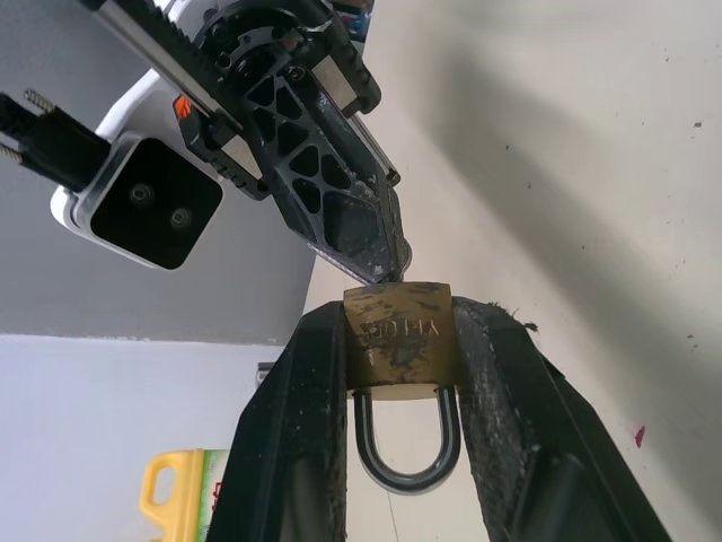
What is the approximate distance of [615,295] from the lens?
146mm

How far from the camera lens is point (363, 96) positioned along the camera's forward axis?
129mm

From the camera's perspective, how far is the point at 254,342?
3.048 ft

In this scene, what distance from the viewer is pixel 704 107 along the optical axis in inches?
4.76

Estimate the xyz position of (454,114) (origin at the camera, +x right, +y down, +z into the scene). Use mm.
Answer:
(57, -99, 276)

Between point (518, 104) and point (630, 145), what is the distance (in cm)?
7.6

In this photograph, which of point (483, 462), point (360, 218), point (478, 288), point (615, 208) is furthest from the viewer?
point (478, 288)

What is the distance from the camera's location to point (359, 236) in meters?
0.11

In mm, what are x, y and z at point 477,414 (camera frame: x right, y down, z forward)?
(21, 25, 79)

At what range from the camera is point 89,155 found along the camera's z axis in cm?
13.9

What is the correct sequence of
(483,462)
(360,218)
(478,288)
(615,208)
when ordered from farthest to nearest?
(478,288) → (615,208) → (360,218) → (483,462)

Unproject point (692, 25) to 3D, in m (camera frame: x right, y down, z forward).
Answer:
(0.095, -0.072, 0.126)

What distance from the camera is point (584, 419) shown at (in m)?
0.06

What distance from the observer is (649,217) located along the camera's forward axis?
135 millimetres

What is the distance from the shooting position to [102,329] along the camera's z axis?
0.83 meters

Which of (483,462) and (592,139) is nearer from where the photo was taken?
(483,462)

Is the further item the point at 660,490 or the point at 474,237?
the point at 474,237

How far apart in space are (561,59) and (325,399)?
0.18 metres

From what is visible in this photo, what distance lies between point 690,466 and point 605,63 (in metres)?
0.13

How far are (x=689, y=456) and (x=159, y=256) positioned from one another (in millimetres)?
176

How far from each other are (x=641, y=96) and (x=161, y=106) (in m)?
0.16

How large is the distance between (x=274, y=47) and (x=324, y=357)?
93mm

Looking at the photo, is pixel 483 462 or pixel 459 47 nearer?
pixel 483 462
